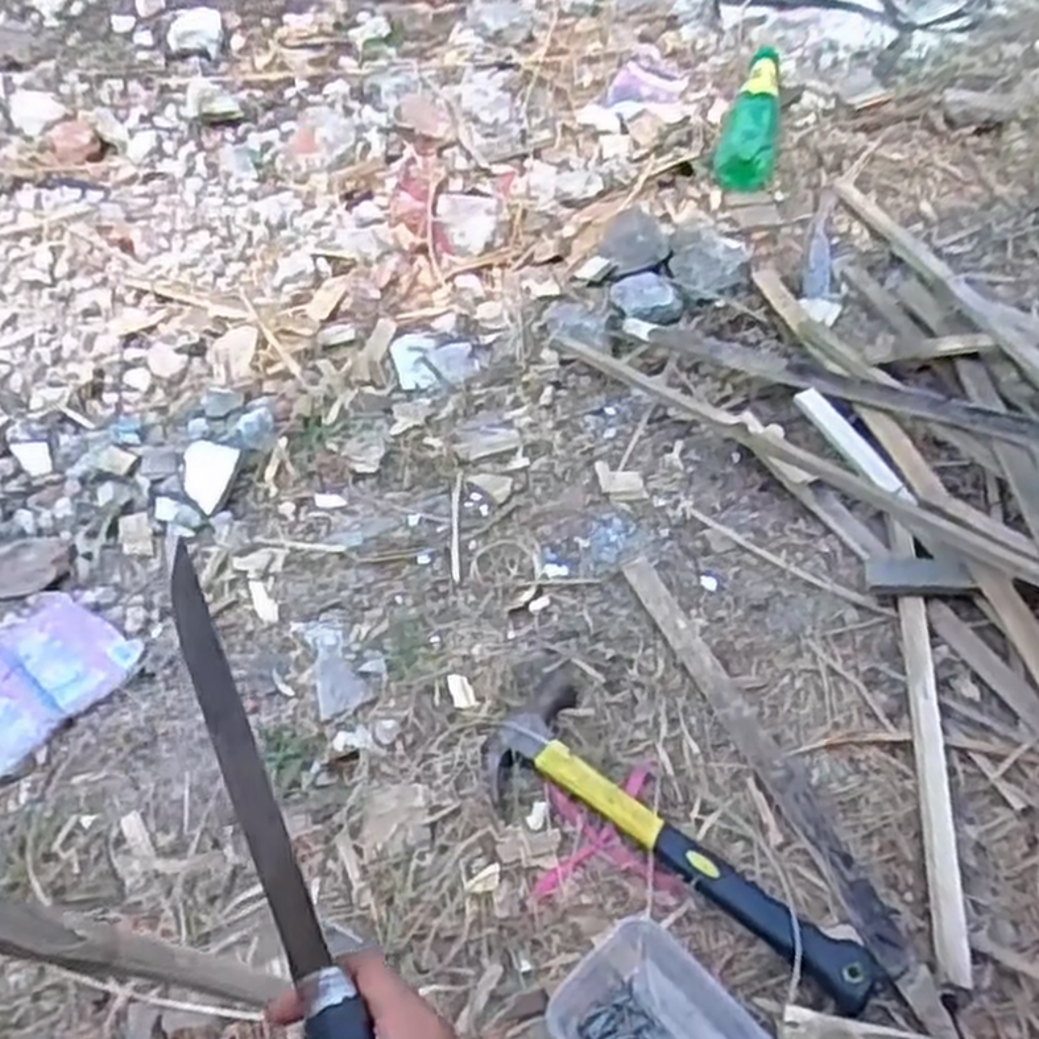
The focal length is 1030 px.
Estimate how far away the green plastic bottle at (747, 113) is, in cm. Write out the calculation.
Edges: (772, 47), (736, 192)
True span parallel to the image plane ≈ 16.0 cm
Span in pixels = √((772 − 736)² + (192 − 47)²) = 149 px
Distance from the camera = focal length × true span / span in pixels = 1030 × 16.0 / 149 = 110.6 cm
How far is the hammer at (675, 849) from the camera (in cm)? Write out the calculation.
Edges: (513, 712), (850, 1016)
True span parallel to the image plane ≈ 27.5 cm
Span in pixels = √((850 − 513)² + (1016 − 712)²) = 454 px
Distance from the camera = focal length × true span / span in pixels = 1030 × 27.5 / 454 = 62.4 cm
